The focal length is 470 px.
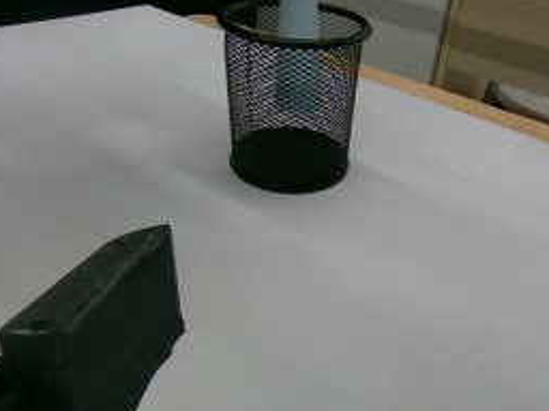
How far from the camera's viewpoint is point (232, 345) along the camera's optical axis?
0.672ft

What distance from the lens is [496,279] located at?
0.238 meters

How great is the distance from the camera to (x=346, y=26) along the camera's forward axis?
11.46 inches

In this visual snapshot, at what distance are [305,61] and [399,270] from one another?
0.405 feet

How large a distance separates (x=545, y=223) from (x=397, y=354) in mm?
155

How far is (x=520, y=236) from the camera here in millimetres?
269

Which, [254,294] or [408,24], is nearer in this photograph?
[254,294]

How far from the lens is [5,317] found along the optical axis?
0.216m

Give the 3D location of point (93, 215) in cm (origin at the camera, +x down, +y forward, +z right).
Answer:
(0.6, 27.8, -10.1)

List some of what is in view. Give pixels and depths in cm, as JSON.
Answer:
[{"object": "cup", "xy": [292, 97], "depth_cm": 26.7}]

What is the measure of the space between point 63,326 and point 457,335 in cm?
18.8

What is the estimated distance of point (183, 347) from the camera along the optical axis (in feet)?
0.668

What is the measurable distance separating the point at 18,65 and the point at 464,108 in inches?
17.06

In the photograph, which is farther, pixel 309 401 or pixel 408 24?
pixel 408 24

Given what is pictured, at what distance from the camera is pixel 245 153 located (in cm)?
30.0

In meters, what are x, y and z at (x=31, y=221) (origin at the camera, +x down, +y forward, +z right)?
(0.009, 0.273, -0.131)

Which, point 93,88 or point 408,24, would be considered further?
point 408,24

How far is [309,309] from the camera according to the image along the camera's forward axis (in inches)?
8.72
